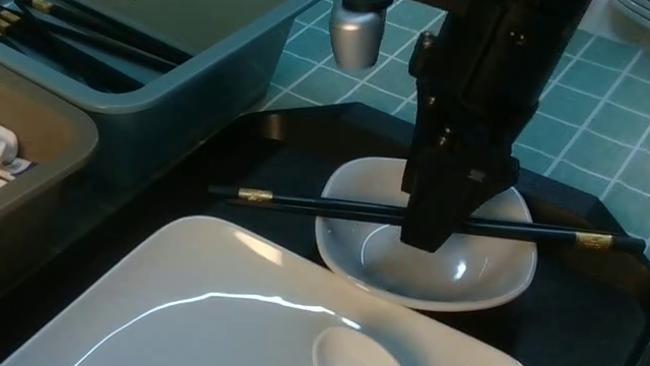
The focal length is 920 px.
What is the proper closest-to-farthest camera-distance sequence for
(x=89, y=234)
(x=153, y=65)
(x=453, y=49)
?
(x=453, y=49)
(x=89, y=234)
(x=153, y=65)

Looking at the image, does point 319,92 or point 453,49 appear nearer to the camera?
point 453,49

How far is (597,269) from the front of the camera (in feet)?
1.84

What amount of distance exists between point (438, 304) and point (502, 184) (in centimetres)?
7.2

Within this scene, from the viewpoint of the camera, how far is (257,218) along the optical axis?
57.4 cm

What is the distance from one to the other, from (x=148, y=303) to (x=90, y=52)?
0.28 metres

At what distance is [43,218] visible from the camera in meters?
0.48

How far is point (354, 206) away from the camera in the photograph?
54.5cm

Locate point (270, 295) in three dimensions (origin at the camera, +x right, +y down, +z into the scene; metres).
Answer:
(-0.030, 0.063, 0.509)

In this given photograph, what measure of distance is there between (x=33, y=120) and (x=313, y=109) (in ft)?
0.67

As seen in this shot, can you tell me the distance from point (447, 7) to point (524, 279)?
15.6 centimetres

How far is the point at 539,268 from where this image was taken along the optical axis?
1.849ft

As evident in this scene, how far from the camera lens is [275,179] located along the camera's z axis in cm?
60.9

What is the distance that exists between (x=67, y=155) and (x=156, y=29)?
283 mm

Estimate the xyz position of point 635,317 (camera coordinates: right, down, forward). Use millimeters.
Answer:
(177, 78, 538)

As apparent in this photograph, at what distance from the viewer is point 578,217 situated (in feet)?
1.87

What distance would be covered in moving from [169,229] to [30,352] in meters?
0.11

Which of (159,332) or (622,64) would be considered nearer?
(159,332)

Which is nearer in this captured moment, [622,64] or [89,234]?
[89,234]

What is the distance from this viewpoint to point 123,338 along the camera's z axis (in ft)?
1.54

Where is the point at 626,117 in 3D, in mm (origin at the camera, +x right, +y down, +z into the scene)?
(225, -48, 717)

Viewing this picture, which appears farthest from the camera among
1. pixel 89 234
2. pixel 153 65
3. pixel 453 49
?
pixel 153 65

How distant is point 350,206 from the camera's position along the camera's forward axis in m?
0.55
